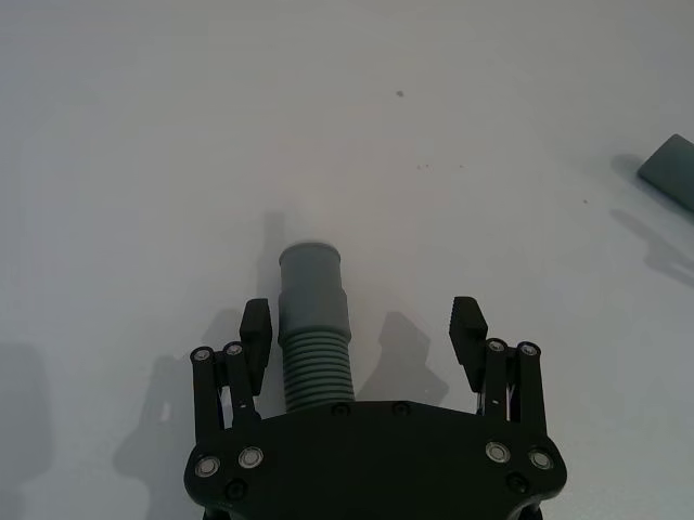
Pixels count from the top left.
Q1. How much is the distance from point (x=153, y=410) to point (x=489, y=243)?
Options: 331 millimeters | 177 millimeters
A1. 177 millimeters

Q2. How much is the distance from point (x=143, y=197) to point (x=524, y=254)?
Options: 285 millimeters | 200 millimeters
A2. 200 millimeters

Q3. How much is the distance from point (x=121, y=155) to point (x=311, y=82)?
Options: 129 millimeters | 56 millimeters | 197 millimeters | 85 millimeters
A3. 129 millimeters

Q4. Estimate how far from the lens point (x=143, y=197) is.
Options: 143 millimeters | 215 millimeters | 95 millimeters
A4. 215 millimeters

